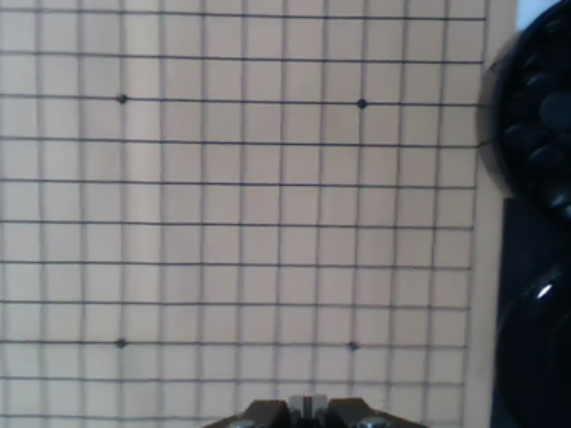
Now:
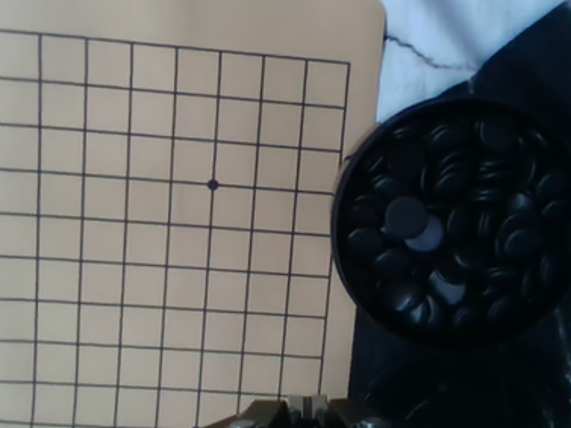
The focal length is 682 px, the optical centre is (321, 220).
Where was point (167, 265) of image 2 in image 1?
[320, 184]
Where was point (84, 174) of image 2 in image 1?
[243, 101]
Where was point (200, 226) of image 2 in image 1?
[351, 144]
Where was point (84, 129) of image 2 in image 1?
[242, 58]
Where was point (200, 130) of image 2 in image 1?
[349, 52]
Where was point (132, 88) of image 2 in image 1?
[286, 16]
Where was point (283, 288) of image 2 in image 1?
[431, 201]
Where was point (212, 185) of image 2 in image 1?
[361, 104]
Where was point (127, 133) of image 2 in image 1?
[282, 59]
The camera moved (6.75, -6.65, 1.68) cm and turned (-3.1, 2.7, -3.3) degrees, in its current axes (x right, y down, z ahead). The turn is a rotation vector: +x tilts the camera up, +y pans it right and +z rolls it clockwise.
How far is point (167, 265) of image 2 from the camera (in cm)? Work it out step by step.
Match in image 1: (320, 184)
Lens distortion: small
Without the rotation = (320, 184) rotated by (3.1, -2.7, 3.3) degrees = (291, 146)
Shift in x = 291 - 167 = 124 px
Pixels from centre = 291 - 321 = -30 px
Depth = (focal length * move right - pixels from centre * move ahead) / shift = (682 * 6.75 - (-30) * 1.68) / 124 = (4603.5 - (-50.4)) / 124 = 4653.9 / 124 = 37.5 cm
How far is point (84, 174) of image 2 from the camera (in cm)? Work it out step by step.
Match in image 1: (243, 101)
Lens distortion: small
Without the rotation = (243, 101) rotated by (3.1, -2.7, 3.3) degrees = (217, 56)
Shift in x = 217 - 84 = 133 px
Pixels from centre = 217 - 321 = -104 px
Depth = (focal length * move right - pixels from centre * move ahead) / shift = (682 * 6.75 - (-104) * 1.68) / 133 = (4603.5 - (-174.72)) / 133 = 4778.22 / 133 = 35.9 cm
